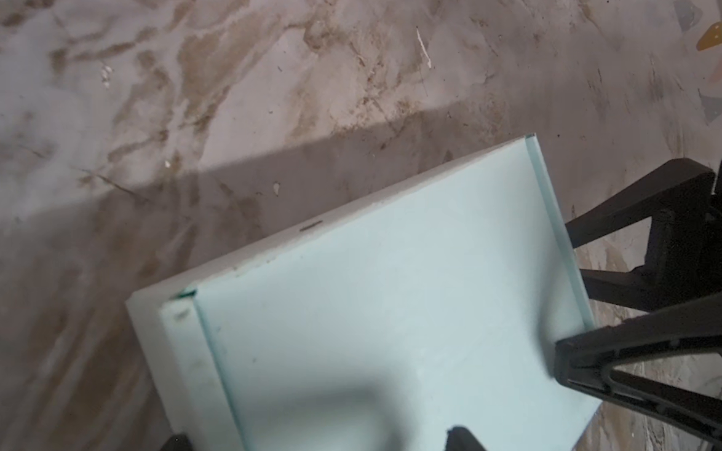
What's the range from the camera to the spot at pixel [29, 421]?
88 millimetres

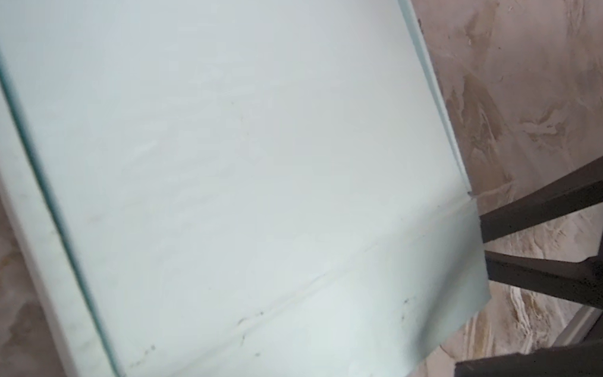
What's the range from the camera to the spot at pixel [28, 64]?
79 millimetres

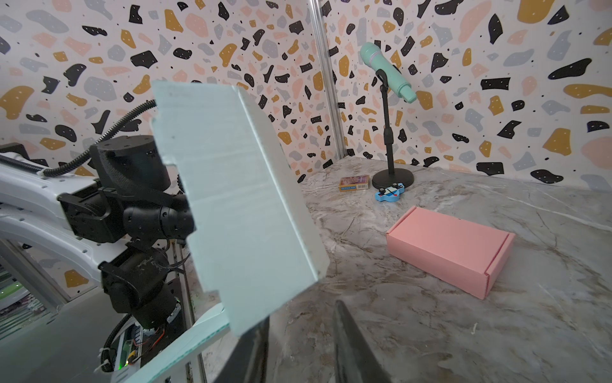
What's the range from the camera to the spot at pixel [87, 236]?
277 millimetres

